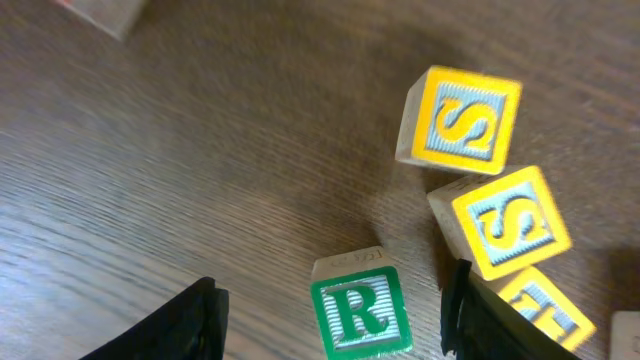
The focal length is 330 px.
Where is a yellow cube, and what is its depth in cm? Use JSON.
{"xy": [525, 289], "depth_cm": 10.7}
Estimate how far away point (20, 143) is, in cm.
14.9
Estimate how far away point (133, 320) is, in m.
0.15
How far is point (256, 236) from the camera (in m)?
0.14
